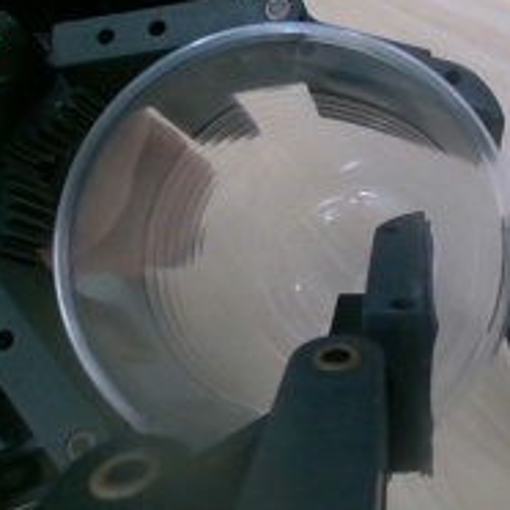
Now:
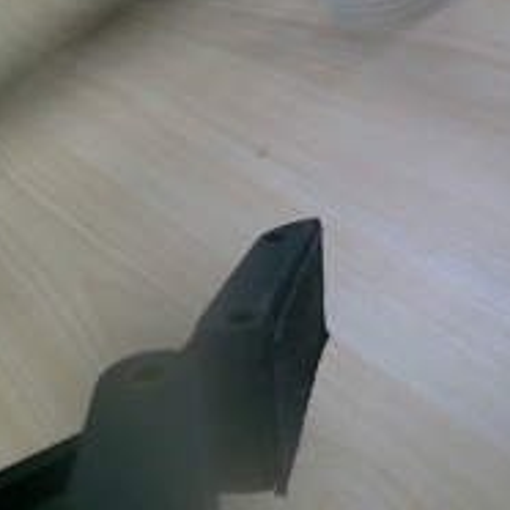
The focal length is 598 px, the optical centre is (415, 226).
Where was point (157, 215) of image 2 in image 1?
hidden
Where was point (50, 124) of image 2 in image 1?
hidden
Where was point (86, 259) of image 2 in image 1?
hidden
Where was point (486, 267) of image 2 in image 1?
out of view
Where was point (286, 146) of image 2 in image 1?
out of view
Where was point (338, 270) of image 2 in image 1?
out of view
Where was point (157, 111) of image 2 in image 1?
hidden
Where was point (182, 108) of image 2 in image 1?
out of view
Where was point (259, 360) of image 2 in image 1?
on the gripper
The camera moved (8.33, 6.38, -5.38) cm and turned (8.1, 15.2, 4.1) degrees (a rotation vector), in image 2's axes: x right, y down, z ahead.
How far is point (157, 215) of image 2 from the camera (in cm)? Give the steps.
Match in image 1: hidden, so can't triangulate
Depth ~ 23.8 cm
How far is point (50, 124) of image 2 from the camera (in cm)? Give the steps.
Match in image 1: hidden, so can't triangulate
Depth ~ 30.9 cm
